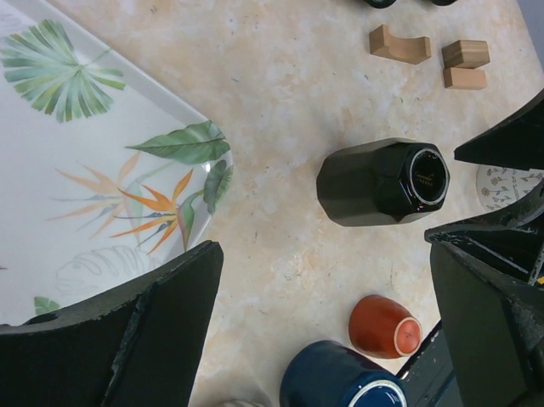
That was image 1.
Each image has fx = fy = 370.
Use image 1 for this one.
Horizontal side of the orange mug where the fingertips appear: left
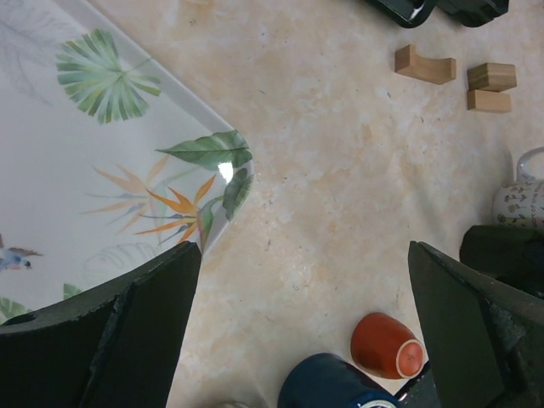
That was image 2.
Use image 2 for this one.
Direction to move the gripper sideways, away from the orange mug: left.
